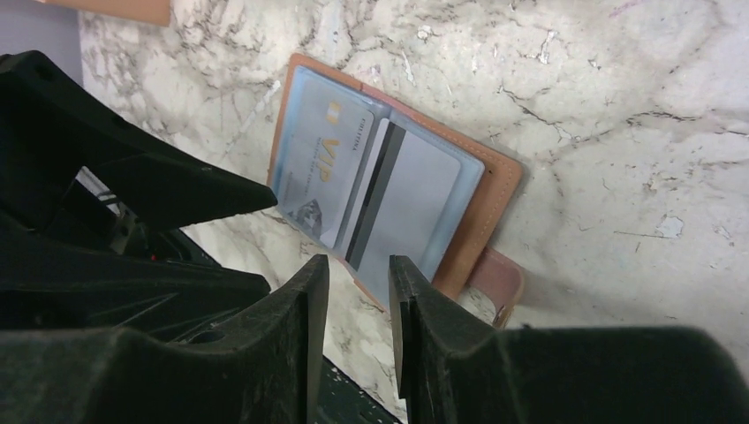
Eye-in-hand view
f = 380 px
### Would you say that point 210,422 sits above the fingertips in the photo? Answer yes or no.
No.

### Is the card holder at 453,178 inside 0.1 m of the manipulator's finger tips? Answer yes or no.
yes

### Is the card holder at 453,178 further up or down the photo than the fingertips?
In the photo, the card holder at 453,178 appears further up.

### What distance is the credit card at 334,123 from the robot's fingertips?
4 in away.

